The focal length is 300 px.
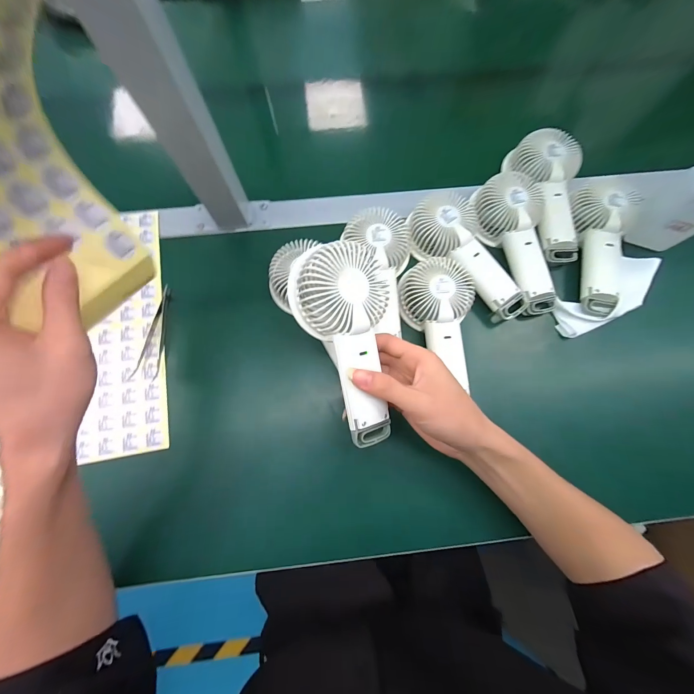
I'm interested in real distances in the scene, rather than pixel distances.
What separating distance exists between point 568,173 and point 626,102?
82.6cm

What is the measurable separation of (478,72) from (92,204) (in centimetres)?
149.9

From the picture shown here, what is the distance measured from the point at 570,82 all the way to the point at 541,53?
15.8cm

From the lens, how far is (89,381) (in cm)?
21.9

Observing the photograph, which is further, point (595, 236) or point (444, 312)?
point (595, 236)

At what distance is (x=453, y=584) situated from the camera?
368 millimetres

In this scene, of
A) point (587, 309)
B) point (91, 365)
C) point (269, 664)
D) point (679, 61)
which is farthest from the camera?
point (679, 61)

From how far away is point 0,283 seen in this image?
0.599 ft

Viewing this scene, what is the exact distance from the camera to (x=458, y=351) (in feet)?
1.12

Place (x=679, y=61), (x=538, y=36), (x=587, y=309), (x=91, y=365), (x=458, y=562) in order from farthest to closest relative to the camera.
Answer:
1. (x=538, y=36)
2. (x=679, y=61)
3. (x=458, y=562)
4. (x=587, y=309)
5. (x=91, y=365)

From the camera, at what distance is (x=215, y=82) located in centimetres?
55.8

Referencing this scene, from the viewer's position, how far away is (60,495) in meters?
0.21

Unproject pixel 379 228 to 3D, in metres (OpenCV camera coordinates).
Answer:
(0.038, -0.138, 0.349)

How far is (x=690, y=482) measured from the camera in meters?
0.56

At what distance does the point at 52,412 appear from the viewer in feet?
0.65

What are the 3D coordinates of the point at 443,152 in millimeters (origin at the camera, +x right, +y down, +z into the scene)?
(448, -901, 1384)

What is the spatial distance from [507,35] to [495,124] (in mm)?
250

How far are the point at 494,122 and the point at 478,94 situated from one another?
0.404ft

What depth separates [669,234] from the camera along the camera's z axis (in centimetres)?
35.8

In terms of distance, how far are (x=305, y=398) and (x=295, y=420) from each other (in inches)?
1.19

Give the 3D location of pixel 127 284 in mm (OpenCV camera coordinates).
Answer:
(-194, -55, 264)

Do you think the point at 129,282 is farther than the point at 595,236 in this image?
No

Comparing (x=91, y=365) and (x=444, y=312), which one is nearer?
(x=91, y=365)
